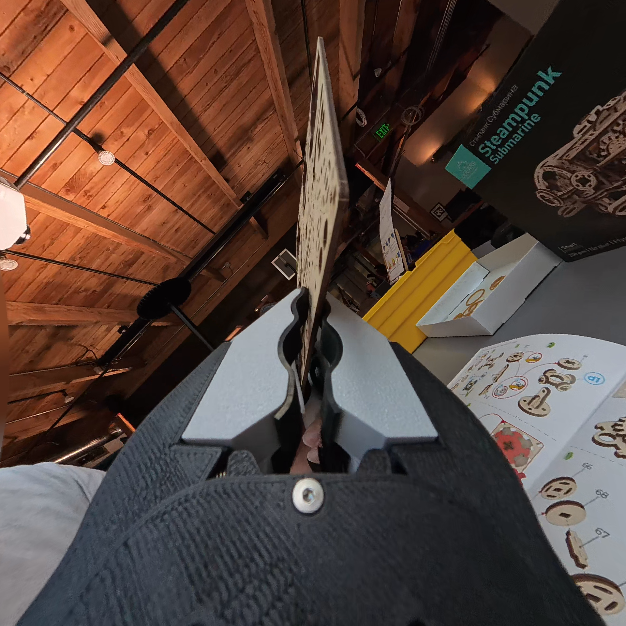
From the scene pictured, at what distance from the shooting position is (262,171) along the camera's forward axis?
13.883 feet

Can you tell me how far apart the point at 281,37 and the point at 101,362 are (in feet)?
16.67

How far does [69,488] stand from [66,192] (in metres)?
3.12

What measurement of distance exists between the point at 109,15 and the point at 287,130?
2195 mm

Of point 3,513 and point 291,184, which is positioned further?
point 291,184

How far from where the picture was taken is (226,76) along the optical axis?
2.71 metres

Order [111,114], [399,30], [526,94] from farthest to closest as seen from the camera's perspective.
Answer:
[399,30] → [111,114] → [526,94]

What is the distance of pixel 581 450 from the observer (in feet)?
0.43

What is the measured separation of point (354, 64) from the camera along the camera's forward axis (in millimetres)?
3530

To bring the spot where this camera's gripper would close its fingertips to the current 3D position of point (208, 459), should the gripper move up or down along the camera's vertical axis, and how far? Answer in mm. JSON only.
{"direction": "down", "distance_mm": 47}

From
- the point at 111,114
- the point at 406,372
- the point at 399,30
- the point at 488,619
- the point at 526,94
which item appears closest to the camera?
the point at 488,619

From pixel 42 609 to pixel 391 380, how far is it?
81 mm

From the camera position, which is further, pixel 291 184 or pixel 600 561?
pixel 291 184

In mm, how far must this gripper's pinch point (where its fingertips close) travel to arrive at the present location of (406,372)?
84

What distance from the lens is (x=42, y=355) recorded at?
3542 mm

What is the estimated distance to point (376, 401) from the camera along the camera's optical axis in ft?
0.24

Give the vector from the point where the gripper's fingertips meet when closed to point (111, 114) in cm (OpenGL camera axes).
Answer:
(-168.9, 164.7, -204.8)

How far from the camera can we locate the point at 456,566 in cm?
4.2

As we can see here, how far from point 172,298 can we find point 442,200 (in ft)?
16.48

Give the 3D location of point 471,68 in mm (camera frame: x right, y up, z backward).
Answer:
(2942, 4530, -4862)

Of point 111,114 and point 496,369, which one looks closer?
point 496,369

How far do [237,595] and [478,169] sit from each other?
356 millimetres

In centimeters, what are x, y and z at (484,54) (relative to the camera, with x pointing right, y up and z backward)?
(300.6, 451.9, -459.9)

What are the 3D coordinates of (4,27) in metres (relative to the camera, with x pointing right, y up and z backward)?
(-1.786, 1.655, -1.521)

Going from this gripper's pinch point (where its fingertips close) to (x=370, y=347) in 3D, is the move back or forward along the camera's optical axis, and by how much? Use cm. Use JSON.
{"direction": "back", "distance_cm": 6.0}

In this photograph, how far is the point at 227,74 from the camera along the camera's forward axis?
270.0 cm

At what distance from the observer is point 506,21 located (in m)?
4.06
